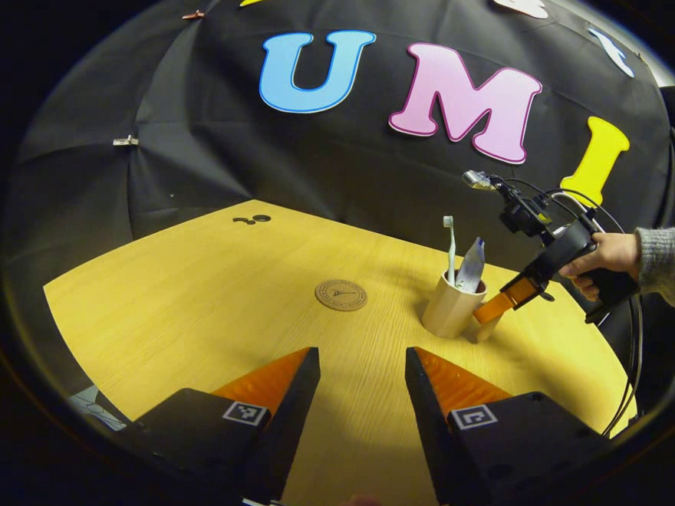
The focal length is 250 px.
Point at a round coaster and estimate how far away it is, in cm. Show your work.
Position in the image: (339, 293)
Endpoints: (315, 291), (366, 298)
Apparent size = √((366 - 315)² + (298 - 291)²) = 51 px
Real size ≈ 9.0 cm
Distance = focal length × real size / apparent size = 250 × 9.0 / 51 = 44.1 cm
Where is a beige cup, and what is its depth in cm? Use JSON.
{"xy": [451, 307], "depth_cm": 34.6}
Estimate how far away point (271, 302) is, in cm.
35.3
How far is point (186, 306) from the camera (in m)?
0.279
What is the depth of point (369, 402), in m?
0.219
